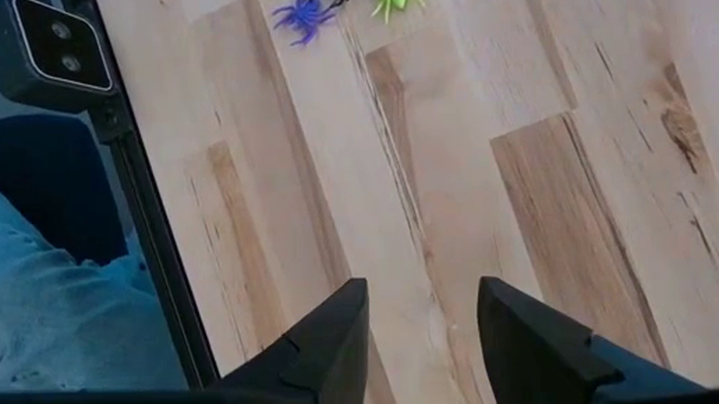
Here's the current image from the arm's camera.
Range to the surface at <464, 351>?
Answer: 8.8in
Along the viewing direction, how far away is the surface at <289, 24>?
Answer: 9.7in
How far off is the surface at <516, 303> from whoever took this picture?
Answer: 3.5in
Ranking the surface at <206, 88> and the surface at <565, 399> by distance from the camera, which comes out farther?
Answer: the surface at <206, 88>
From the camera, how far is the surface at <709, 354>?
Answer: 7.7in
